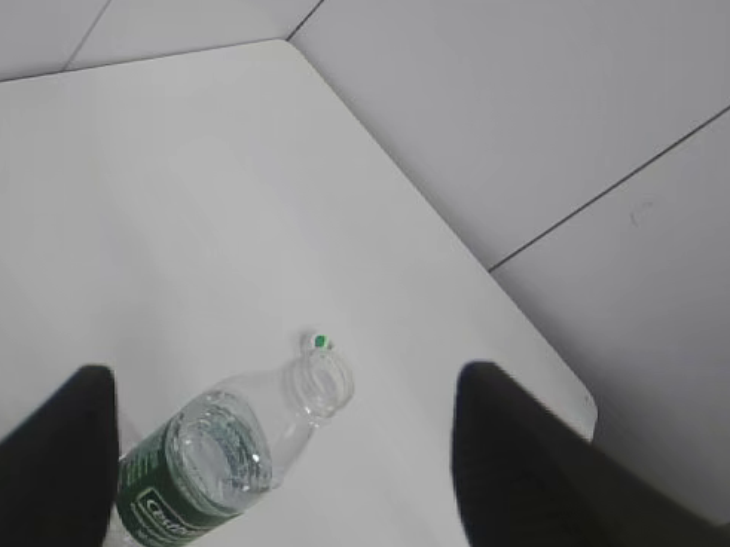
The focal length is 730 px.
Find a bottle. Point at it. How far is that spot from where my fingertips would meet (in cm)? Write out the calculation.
Where the fingertips would meet: pixel (288, 418), depth ≈ 12.0 cm
Bottle: pixel (231, 446), depth ≈ 35.7 cm
Ahead = object depth - fingertip depth = 35.7 - 12.0 = 23.7 cm
Right of the fingertips ≈ -2.2 cm
Down from the fingertips ≈ 8.3 cm
Total distance = √(ahead² + right² + down²) = √(23.7² + (-2.2)² + 8.3²) = 25.2 cm
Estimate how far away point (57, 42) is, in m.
0.58
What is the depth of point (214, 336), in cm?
55.0
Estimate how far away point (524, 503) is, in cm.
9.2
